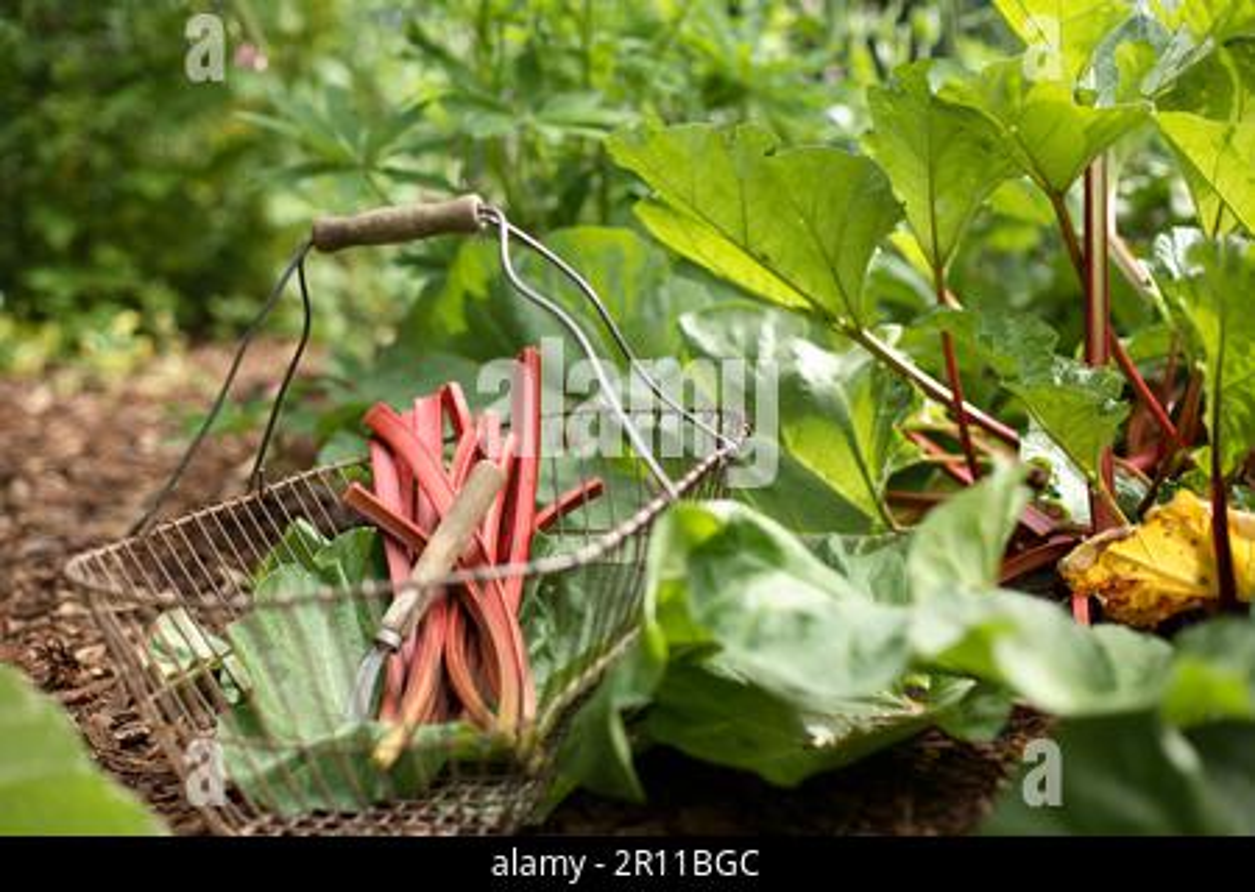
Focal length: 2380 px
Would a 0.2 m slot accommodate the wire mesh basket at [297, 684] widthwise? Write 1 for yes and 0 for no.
0
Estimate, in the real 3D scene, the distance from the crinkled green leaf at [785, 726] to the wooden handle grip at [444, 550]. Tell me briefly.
Somewhere around 0.24 m.
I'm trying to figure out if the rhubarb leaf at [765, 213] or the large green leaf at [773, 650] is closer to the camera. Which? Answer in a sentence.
The large green leaf is closer.
